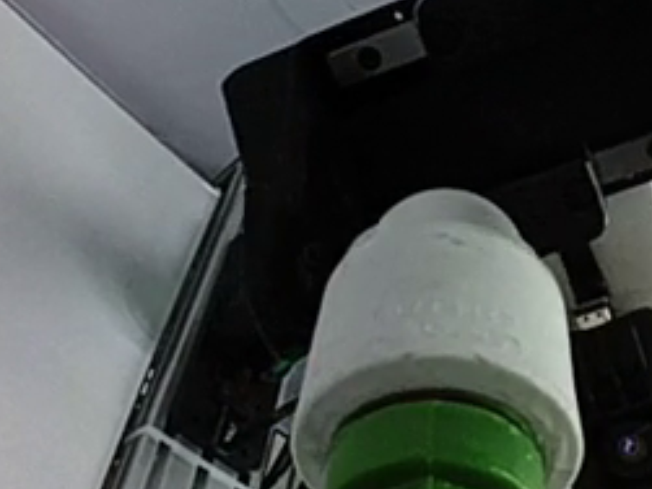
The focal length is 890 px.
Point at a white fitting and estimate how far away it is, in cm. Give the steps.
Pixel: (445, 308)
Edges: (316, 339), (568, 348)
Apparent size = sqrt((568 - 316)^2 + (348 - 339)^2) = 252 px
True size ≈ 3.2 cm
Depth = focal length * true size / apparent size = 890 * 3.2 / 252 = 11.3 cm
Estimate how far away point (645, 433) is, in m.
0.209
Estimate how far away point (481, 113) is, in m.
0.201
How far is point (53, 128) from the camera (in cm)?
60.7
